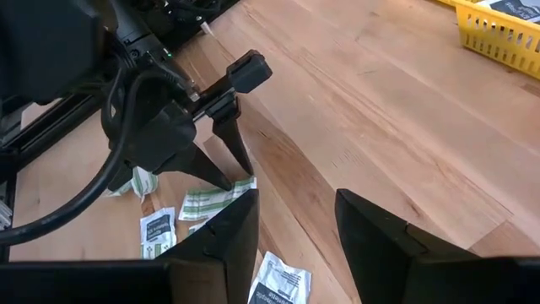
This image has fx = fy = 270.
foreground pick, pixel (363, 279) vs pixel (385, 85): Pixel (363, 279)
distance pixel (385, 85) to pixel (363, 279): 245 mm
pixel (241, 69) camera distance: 242 mm
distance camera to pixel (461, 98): 246 mm
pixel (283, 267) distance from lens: 235 mm
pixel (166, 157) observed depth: 217 mm
